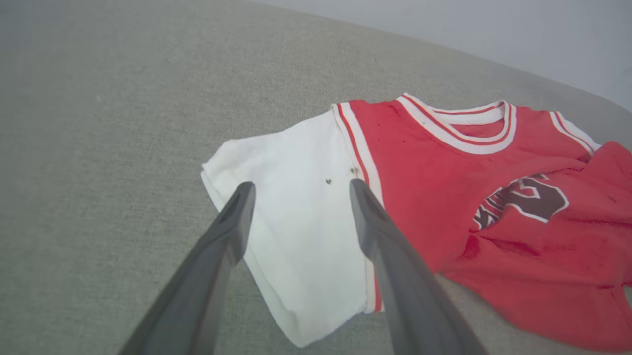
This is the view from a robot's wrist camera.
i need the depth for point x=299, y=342 Estimated at 5.5 inches.
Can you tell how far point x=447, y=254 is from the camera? It's roughly 5.7 inches from the lens.
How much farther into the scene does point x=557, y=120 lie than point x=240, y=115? Depth difference is 3.2 inches.
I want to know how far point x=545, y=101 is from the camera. Roughly 13.4 inches from the viewpoint.
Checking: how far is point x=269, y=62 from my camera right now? About 10.0 inches.
